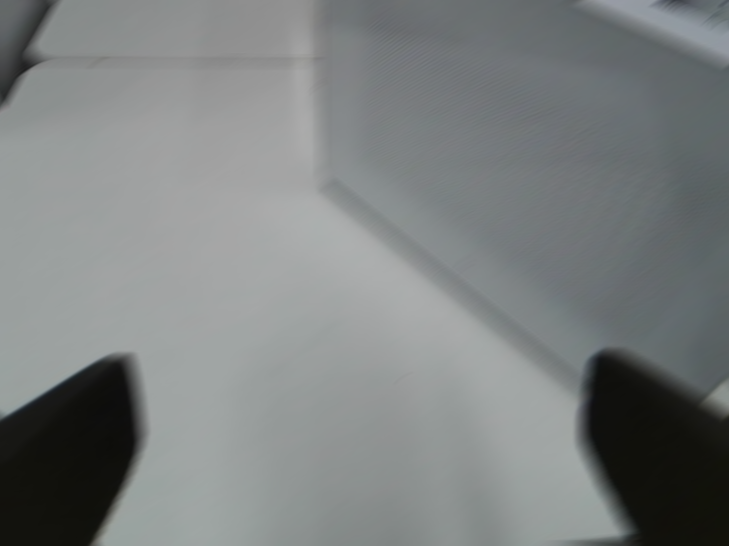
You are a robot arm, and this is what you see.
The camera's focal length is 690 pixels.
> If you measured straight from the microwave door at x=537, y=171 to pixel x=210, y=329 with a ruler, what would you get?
7.4 in
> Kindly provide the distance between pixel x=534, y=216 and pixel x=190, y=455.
7.5 in
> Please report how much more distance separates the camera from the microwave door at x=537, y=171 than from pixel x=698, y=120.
2.7 in
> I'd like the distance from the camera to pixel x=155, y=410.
13.1 in
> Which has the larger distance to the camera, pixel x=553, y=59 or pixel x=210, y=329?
pixel x=210, y=329
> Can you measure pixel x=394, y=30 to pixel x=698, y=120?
6.0 in
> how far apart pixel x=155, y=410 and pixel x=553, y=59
9.3 in
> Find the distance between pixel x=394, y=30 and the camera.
12.8 in
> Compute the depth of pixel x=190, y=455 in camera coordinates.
12.5 in
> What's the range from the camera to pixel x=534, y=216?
12.1 in
